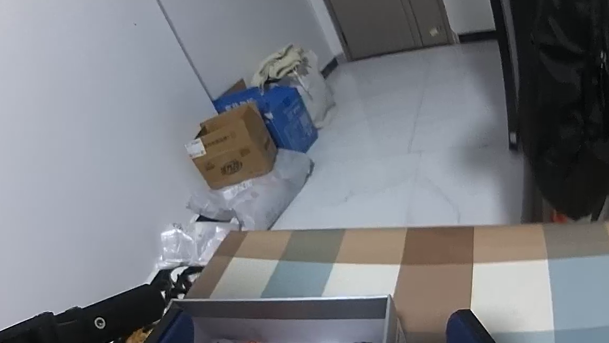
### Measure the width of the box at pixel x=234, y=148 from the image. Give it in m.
Around 0.290 meters, I'd say.

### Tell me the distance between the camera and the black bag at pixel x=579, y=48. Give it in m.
Estimated at 0.223 meters.

